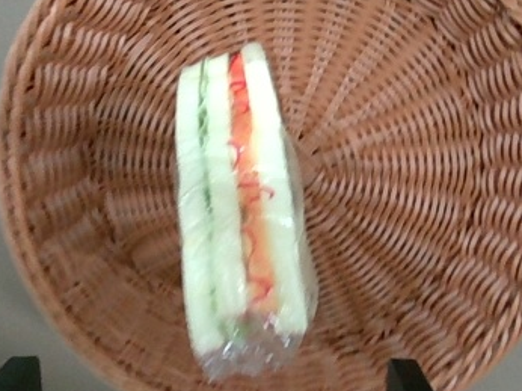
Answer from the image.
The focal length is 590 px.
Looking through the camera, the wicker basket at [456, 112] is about 31.7 centimeters away.
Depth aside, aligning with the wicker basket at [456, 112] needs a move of 11.8 centimeters to the right and 6.2 centimeters up.
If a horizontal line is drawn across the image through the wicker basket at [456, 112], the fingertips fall below it.
